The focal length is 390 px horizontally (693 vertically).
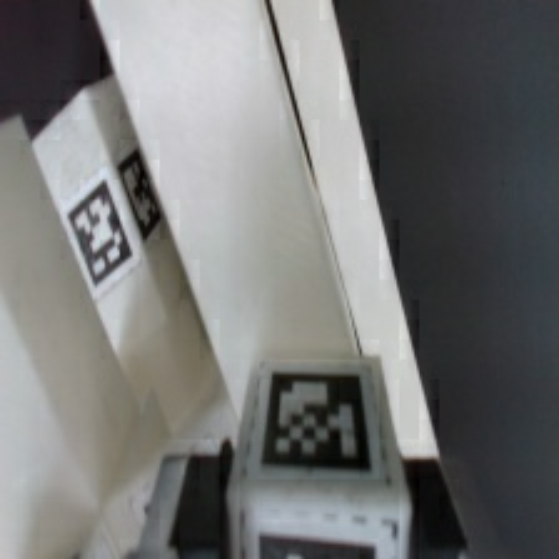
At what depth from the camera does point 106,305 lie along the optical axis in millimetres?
169

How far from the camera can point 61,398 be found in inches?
4.02

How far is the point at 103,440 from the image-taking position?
0.112m

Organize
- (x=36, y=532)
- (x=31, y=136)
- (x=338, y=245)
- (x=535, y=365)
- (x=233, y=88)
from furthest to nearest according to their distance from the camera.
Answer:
1. (x=535, y=365)
2. (x=31, y=136)
3. (x=338, y=245)
4. (x=36, y=532)
5. (x=233, y=88)

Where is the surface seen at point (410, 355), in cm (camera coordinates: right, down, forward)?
(5.6, 2.0, 17.4)

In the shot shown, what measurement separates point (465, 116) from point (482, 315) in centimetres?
5.9

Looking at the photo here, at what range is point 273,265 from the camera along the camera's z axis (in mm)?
91

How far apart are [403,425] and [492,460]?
2.92 inches

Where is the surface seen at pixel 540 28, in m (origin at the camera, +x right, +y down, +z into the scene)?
(0.115, -0.062, 0.177)

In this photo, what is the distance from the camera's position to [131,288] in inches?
6.58

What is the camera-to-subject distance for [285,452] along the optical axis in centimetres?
6.6

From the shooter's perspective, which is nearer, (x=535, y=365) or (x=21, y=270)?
(x=21, y=270)

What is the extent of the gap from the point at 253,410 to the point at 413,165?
0.140 metres

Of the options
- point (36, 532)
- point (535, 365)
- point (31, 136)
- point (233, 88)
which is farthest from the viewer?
point (535, 365)

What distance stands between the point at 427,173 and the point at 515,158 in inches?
1.62

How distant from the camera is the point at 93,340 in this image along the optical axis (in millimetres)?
119

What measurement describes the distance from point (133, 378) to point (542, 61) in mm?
201

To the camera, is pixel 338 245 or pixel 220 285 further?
pixel 338 245

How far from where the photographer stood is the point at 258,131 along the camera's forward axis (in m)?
0.085

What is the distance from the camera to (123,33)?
0.267ft

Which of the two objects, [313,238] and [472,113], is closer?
[313,238]

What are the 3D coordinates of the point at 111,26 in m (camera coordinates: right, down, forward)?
(-0.035, -0.029, 0.081)

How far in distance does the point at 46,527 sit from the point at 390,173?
0.156 metres
